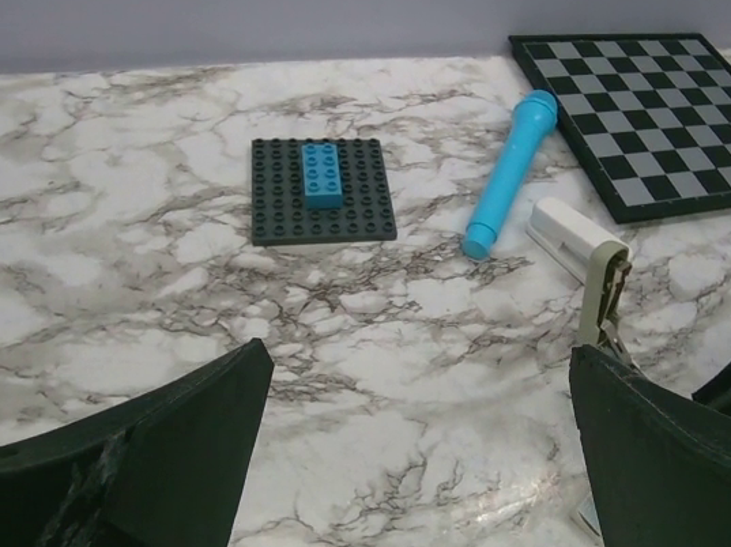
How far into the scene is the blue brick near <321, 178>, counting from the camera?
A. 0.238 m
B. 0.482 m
B.
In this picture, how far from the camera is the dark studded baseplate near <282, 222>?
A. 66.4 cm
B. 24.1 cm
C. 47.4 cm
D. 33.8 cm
C.
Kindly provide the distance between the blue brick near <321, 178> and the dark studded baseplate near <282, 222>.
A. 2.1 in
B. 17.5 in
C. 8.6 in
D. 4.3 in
A.
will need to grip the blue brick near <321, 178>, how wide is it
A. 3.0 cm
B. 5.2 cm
A.
